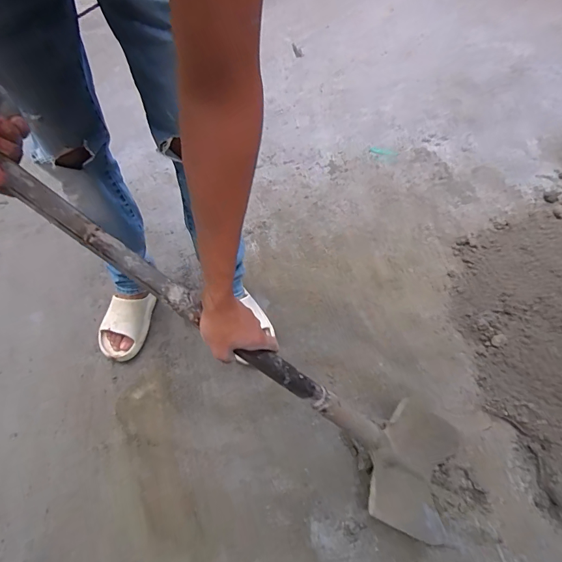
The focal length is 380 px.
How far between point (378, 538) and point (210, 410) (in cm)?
40.7

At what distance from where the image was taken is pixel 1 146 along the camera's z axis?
360mm

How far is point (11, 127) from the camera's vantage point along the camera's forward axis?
0.36 metres

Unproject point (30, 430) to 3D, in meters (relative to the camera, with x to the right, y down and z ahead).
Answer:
(-0.569, 0.340, 0.817)

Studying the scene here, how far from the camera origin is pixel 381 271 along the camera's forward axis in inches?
40.86

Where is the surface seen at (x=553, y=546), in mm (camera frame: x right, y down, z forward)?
(495, 490, 760)

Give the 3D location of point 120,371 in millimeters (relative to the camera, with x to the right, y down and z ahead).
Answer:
(-387, 216, 878)

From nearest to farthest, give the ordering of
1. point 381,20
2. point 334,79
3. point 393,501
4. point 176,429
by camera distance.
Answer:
point 393,501 < point 176,429 < point 334,79 < point 381,20

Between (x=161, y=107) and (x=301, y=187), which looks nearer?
(x=161, y=107)

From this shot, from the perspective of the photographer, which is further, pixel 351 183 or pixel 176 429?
pixel 351 183

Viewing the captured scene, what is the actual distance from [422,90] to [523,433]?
4.042ft

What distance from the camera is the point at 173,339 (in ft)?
3.03

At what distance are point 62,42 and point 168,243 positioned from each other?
0.63 meters

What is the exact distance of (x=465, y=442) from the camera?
0.84m

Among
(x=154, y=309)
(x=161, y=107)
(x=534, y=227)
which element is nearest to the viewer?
(x=161, y=107)

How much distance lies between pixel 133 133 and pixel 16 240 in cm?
53.8

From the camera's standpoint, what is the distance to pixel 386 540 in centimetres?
74.9

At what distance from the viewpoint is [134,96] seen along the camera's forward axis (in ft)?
4.51

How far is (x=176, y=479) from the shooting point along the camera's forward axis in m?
0.79

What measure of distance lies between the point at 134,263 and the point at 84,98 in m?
0.33

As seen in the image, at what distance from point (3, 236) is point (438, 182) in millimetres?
1356

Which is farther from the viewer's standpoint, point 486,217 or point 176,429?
point 486,217

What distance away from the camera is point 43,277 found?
1062mm
